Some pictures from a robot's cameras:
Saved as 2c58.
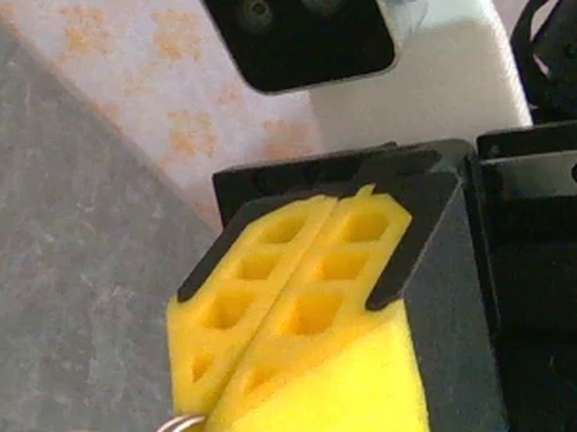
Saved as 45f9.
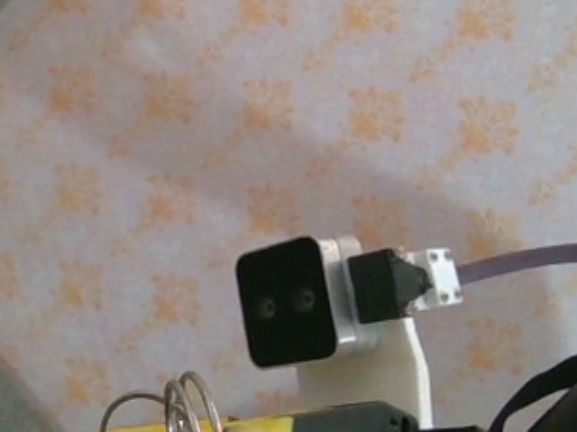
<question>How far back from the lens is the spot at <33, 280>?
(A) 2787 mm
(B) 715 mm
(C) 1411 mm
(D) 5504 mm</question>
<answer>(B)</answer>
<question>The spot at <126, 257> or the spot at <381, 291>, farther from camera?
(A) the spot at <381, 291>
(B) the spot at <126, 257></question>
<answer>(B)</answer>
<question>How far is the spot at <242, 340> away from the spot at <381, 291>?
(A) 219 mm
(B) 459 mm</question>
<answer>(B)</answer>
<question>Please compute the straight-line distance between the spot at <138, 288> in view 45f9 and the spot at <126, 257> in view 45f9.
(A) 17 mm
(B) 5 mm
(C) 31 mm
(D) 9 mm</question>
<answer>(C)</answer>
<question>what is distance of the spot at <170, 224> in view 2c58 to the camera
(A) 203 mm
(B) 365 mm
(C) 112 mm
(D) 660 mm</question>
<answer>(D)</answer>
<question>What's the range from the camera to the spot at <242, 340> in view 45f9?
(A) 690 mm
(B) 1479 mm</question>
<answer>(A)</answer>
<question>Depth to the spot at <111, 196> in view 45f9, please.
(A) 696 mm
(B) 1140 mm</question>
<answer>(A)</answer>
